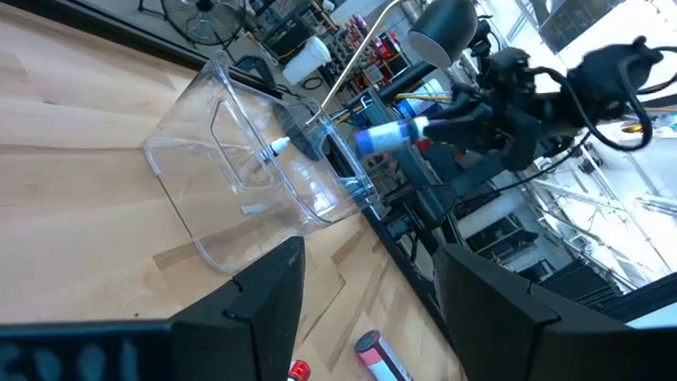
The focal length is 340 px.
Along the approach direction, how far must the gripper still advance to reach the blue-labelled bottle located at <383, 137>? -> Approx. 32.7 cm.
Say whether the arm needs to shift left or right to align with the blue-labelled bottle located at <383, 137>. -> It's right for the blue-labelled bottle located at <383, 137>.
